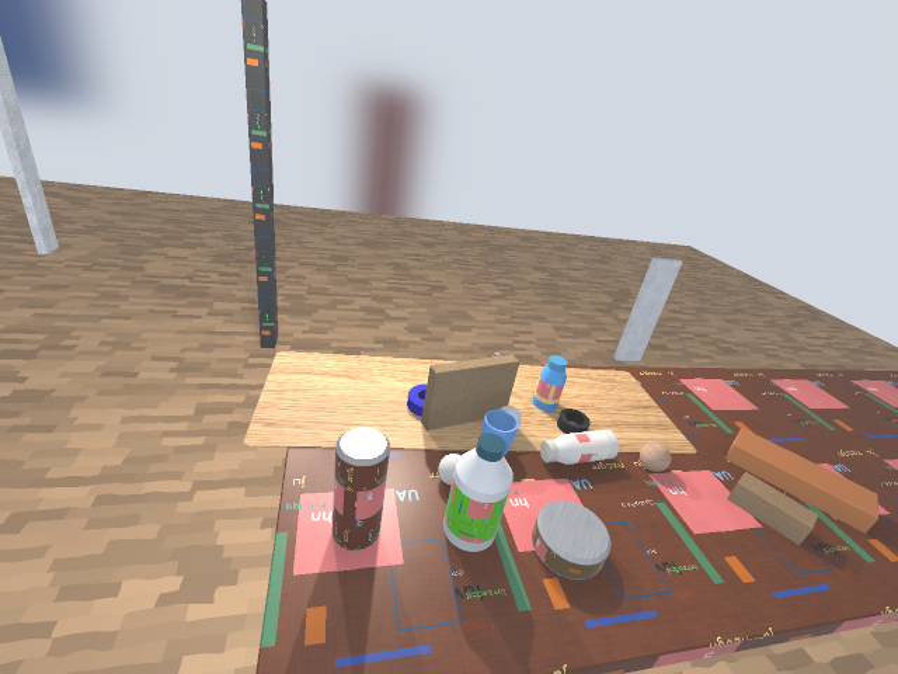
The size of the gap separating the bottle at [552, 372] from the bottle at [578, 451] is 0.087 meters.
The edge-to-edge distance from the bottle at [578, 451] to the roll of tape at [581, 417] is 0.019 meters.
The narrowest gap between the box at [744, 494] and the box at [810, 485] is 0.061 meters.
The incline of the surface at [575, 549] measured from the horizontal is 2 degrees.
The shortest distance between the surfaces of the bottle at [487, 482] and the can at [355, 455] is 0.074 meters.
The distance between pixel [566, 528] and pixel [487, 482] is 0.126 meters.
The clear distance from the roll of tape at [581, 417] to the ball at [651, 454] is 0.082 meters.
